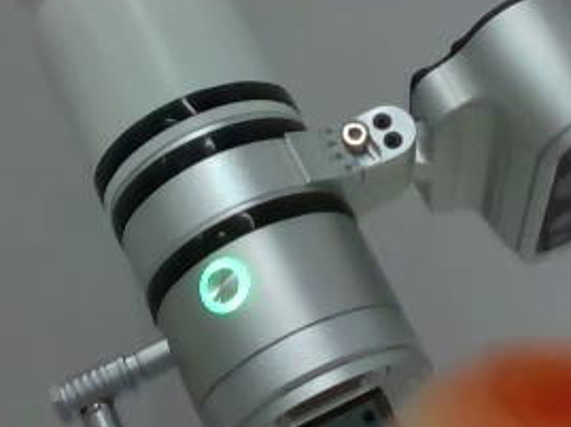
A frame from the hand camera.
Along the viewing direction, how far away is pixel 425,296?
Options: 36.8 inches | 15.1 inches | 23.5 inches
36.8 inches

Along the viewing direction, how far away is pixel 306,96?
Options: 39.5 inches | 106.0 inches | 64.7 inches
39.5 inches

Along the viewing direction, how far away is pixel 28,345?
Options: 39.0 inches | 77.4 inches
39.0 inches

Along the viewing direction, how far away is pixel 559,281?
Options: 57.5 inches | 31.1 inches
31.1 inches

